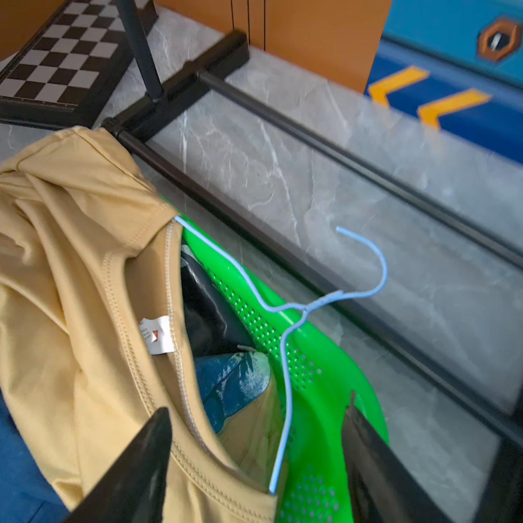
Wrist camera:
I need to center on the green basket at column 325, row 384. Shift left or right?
Right

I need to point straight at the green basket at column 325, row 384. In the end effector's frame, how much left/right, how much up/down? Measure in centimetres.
Right 4.9 cm, then down 8.7 cm

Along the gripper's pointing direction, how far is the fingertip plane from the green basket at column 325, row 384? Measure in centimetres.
9.1 cm

